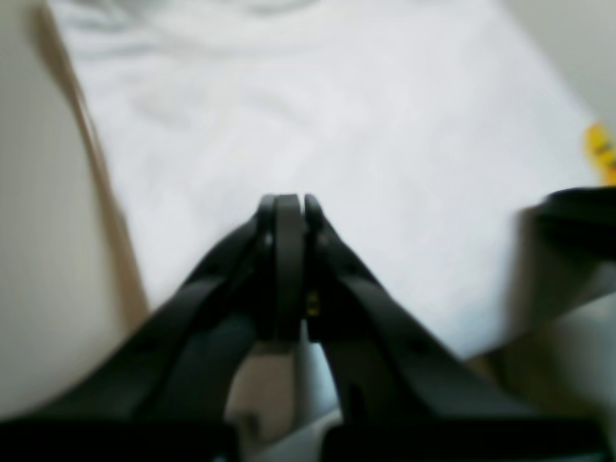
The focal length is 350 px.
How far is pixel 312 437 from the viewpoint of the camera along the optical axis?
146 millimetres

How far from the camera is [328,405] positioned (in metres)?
0.15

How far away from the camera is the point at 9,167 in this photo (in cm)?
15.9

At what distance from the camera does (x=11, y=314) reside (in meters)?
0.14

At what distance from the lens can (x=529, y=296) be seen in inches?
6.66

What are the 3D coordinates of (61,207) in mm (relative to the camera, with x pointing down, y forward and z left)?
(-11, 158, 117)

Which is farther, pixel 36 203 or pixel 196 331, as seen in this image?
pixel 36 203

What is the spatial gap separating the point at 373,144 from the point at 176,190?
9.9cm

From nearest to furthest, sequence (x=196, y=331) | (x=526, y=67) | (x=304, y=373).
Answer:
(x=196, y=331) < (x=304, y=373) < (x=526, y=67)

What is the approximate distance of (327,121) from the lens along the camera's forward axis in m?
0.18

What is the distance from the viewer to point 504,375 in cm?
16.3

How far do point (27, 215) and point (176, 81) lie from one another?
96 mm

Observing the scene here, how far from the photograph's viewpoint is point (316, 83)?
0.18 m

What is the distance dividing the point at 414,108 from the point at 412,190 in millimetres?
46

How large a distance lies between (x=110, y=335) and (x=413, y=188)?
15.6cm

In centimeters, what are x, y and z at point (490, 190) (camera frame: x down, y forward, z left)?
(-2.0, 18.0, -9.1)

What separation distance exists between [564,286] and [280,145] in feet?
0.50

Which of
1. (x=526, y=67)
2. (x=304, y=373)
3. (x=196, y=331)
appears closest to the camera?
(x=196, y=331)

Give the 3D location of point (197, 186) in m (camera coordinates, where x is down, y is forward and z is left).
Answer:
(-0.021, 0.163, 0.053)

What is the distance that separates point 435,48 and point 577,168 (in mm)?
98

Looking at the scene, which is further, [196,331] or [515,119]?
[515,119]

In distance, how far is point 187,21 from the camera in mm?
181
